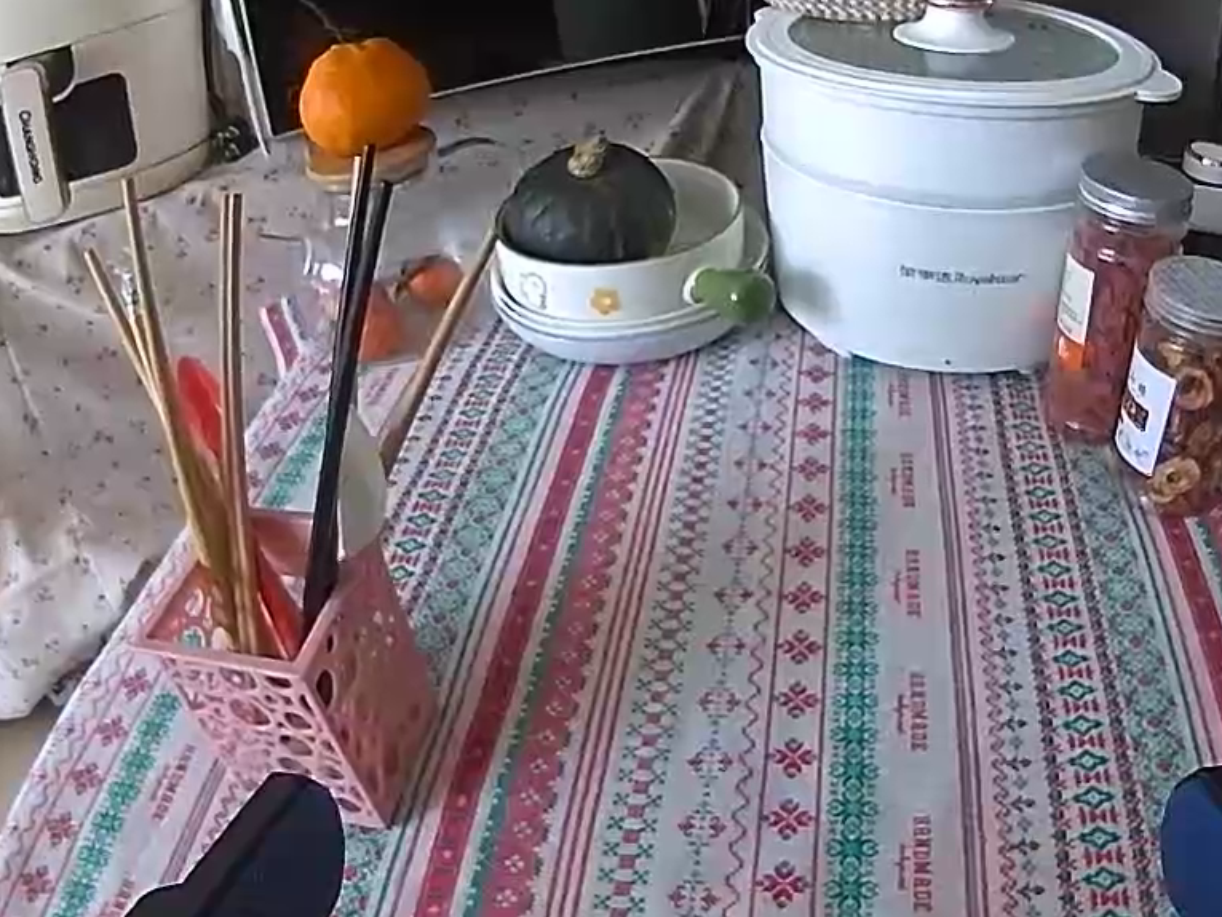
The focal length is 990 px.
How wide do my fingers need to spread to hold the dark squash @ column 595, row 198? Tell me briefly.
=> Around 9.6 cm, I'd say.
How far does the camera sit from the white steamer pot @ column 924, row 155? Answer in a sentence.
=> The white steamer pot @ column 924, row 155 sits about 45.1 cm away.
